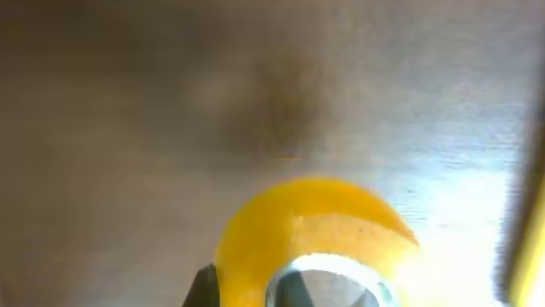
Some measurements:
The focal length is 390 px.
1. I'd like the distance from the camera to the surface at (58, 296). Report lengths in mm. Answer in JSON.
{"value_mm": 173}
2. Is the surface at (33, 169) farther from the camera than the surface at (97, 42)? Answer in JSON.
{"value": true}
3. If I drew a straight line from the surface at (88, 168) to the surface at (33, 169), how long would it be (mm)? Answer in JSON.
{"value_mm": 23}
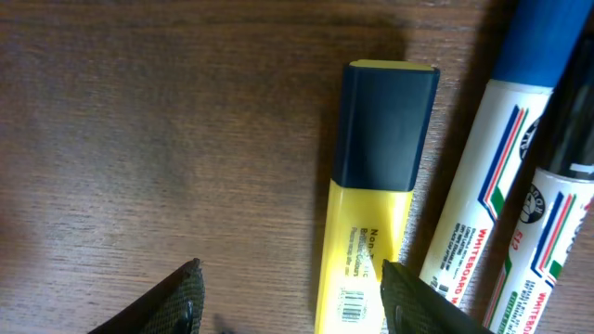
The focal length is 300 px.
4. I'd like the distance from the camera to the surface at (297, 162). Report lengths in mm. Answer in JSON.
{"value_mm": 104}
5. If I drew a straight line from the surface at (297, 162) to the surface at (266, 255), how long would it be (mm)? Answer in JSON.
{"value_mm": 42}
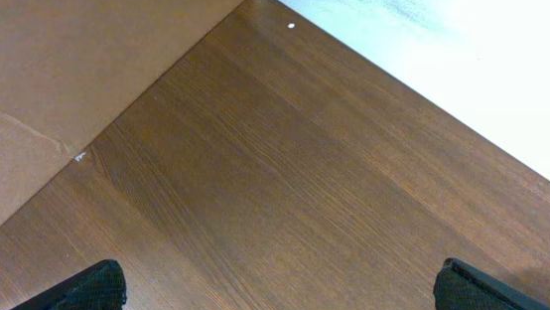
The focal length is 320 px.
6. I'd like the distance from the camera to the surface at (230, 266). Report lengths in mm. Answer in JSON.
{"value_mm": 445}
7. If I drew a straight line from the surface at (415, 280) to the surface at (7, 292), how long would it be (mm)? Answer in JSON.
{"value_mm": 564}
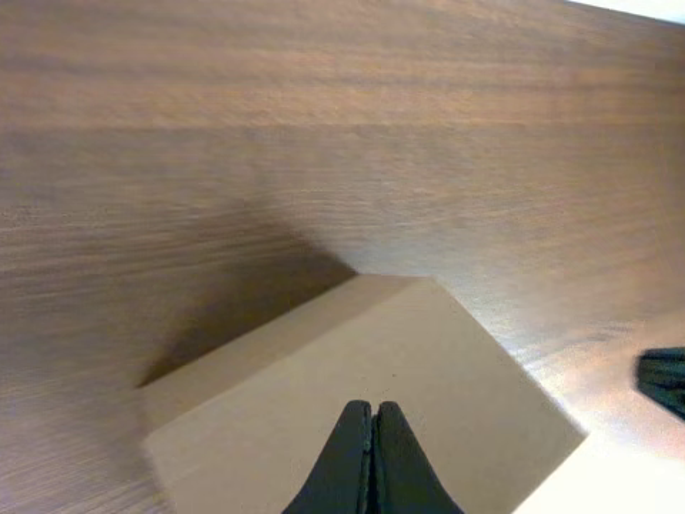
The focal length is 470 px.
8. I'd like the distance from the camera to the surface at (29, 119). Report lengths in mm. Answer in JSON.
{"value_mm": 306}
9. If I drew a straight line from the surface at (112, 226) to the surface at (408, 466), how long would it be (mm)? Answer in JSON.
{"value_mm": 311}
